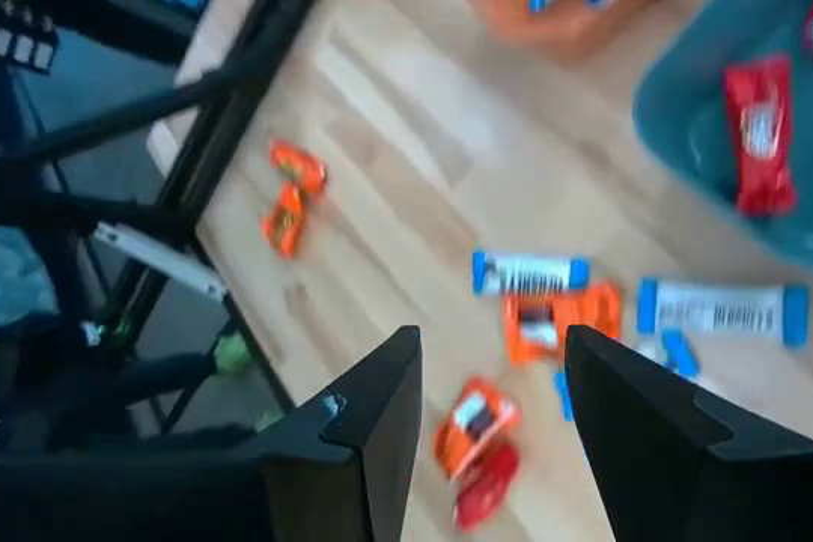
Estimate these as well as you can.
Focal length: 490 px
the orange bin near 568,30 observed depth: 0.304 m
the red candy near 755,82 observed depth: 0.284 m
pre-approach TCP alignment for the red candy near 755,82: right by 0.162 m / up by 0.059 m
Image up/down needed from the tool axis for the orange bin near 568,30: up
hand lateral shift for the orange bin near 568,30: right by 0.057 m
